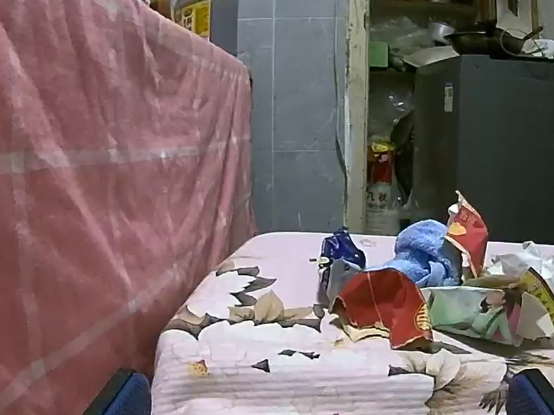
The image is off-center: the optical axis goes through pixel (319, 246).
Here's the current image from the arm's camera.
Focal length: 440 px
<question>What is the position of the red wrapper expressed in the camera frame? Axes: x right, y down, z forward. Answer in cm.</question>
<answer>[4.1, 4.6, 30.2]</answer>
